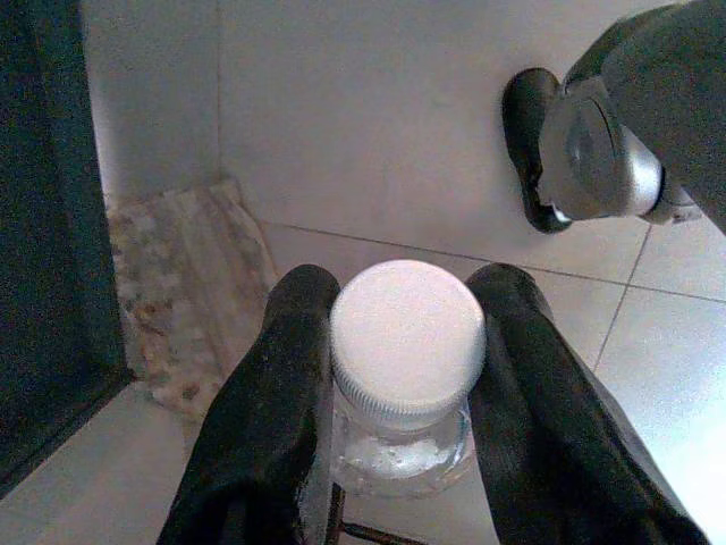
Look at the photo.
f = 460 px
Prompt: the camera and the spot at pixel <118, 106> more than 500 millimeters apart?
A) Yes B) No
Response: A

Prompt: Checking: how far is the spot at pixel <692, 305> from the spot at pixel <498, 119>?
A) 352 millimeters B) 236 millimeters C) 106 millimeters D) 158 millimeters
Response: A

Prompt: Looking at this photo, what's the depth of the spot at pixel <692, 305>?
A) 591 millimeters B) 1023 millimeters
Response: A

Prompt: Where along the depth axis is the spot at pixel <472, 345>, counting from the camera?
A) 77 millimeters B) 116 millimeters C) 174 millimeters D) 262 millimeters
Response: A

